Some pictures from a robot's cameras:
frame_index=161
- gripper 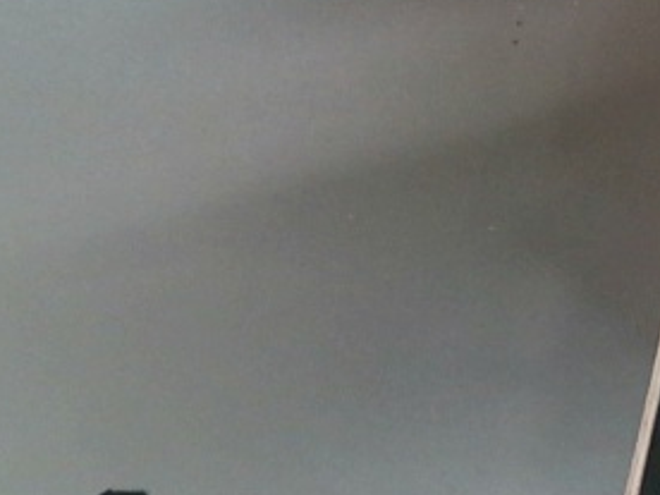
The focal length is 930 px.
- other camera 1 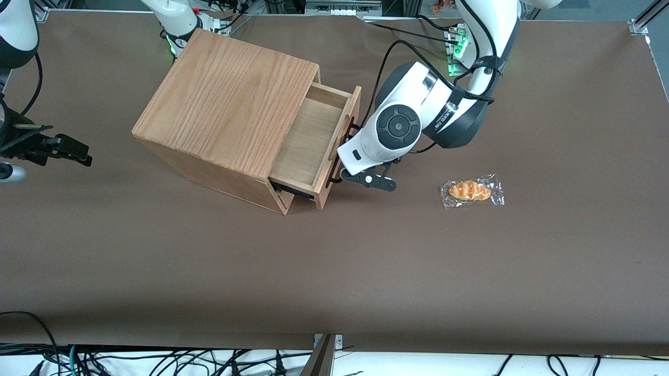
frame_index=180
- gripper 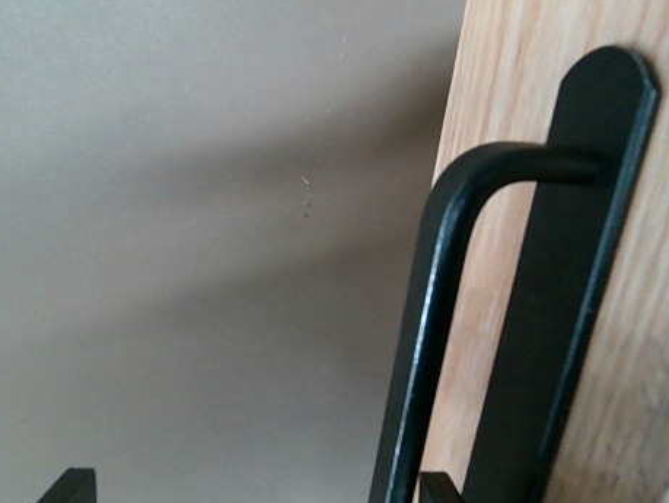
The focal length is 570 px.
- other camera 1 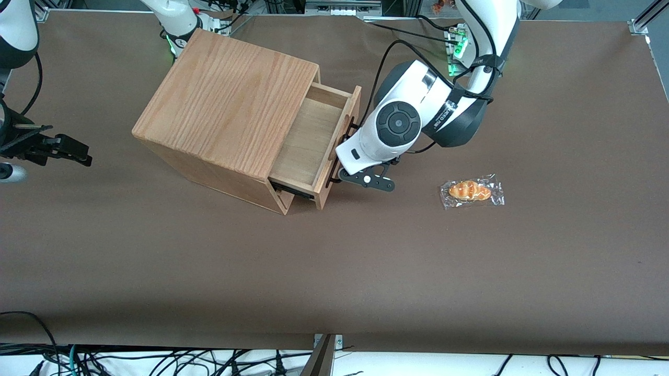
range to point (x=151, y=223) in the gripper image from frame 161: 39 centimeters
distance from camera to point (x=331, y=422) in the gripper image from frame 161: 44 centimeters
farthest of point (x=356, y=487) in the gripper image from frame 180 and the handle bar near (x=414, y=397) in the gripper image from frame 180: Point (x=356, y=487) in the gripper image from frame 180
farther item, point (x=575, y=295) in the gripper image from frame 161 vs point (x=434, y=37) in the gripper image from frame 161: Point (x=575, y=295) in the gripper image from frame 161
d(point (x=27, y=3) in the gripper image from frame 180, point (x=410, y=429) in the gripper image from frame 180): 31 centimeters
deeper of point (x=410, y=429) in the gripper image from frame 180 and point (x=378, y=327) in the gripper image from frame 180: Point (x=378, y=327) in the gripper image from frame 180
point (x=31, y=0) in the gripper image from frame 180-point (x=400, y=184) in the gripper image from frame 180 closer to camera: Point (x=31, y=0) in the gripper image from frame 180
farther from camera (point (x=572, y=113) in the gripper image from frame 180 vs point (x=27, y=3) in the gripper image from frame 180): Point (x=27, y=3) in the gripper image from frame 180
